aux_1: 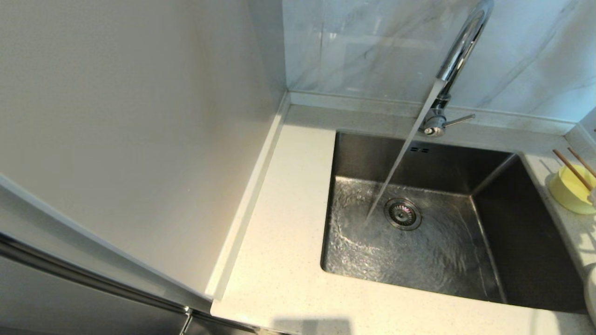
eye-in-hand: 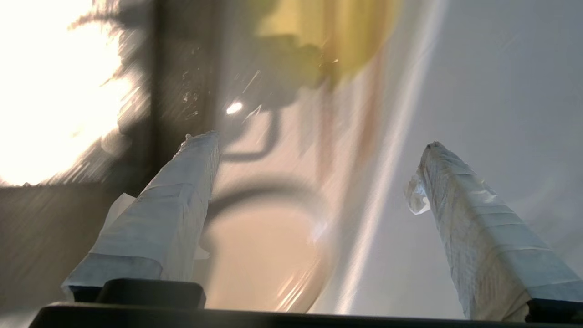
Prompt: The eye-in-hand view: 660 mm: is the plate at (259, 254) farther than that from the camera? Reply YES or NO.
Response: NO

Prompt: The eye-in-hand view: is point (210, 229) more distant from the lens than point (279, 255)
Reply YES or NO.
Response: NO

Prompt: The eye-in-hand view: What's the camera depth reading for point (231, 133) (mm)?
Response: 266 mm

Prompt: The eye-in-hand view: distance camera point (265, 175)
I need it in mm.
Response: 289 mm

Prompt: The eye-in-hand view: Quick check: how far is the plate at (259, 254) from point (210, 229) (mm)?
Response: 70 mm

